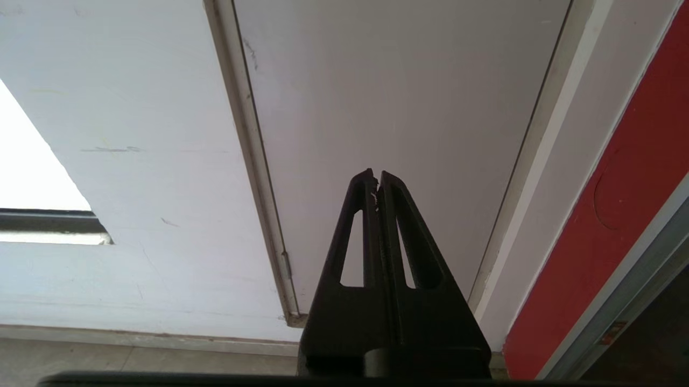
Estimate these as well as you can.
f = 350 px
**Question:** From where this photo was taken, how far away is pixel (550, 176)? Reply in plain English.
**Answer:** Approximately 65.7 centimetres.

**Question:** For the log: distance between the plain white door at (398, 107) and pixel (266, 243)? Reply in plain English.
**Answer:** 45.7 centimetres or so.

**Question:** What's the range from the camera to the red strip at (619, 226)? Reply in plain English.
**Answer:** The camera is 56.5 centimetres from the red strip at (619, 226).

